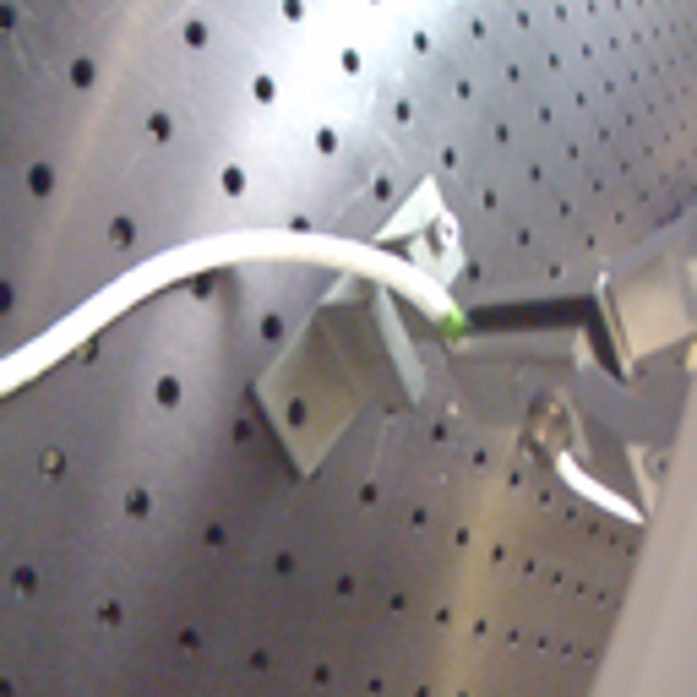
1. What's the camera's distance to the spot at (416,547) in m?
0.200 meters
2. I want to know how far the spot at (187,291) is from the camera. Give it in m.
0.150 meters
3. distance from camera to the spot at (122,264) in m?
0.139 meters
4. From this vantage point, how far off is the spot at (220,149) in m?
0.154 meters
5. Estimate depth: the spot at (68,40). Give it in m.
0.128 meters
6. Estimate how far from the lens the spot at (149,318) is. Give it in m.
0.144 meters
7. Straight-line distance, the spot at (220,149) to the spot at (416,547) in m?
0.121 meters
